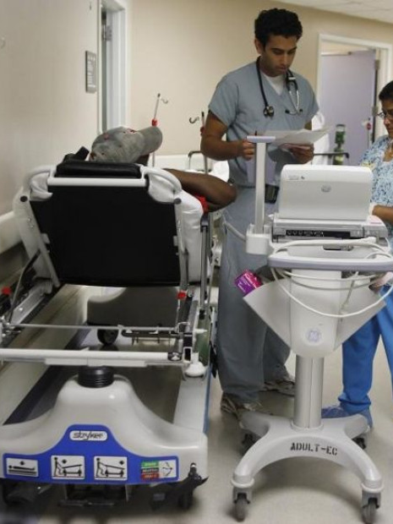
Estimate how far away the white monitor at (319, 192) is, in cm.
208.0
